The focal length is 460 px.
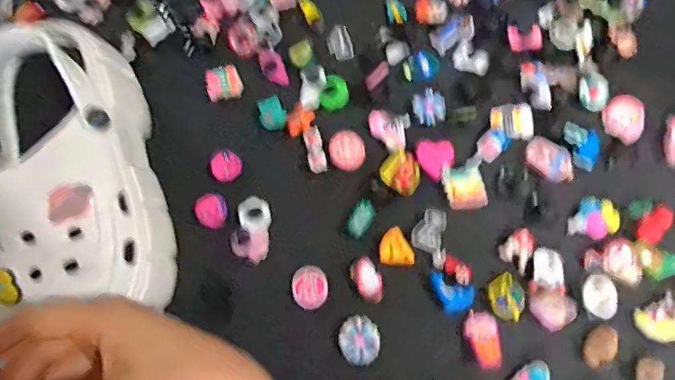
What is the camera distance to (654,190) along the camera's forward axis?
1.077ft

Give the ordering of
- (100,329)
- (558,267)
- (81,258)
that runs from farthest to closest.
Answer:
(558,267), (81,258), (100,329)

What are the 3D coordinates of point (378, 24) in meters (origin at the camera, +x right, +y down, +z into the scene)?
(0.034, -0.139, 0.387)

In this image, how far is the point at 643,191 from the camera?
328 mm

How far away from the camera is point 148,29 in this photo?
0.397m

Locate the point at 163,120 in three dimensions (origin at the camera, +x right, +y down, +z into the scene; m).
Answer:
(-0.141, -0.056, 0.376)

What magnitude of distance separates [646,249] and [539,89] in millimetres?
136

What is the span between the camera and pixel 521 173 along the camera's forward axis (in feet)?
1.113

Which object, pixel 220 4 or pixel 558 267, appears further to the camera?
pixel 220 4

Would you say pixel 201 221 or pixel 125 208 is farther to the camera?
pixel 201 221

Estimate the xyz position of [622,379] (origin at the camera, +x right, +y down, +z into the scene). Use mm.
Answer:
(182, 121, 295)

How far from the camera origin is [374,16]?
1.277ft

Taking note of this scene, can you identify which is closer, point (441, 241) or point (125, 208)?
point (125, 208)

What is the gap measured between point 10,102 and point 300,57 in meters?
0.212

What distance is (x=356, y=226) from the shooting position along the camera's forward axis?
33.4cm

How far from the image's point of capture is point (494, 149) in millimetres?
344

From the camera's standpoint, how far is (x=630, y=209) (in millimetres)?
324

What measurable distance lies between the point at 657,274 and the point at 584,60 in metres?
0.166

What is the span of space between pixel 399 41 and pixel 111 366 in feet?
1.001

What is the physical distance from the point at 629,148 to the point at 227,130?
0.302 metres

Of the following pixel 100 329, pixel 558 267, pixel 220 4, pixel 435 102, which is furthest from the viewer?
pixel 220 4

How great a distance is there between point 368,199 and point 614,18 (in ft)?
0.799

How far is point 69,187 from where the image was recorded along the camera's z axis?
0.281m
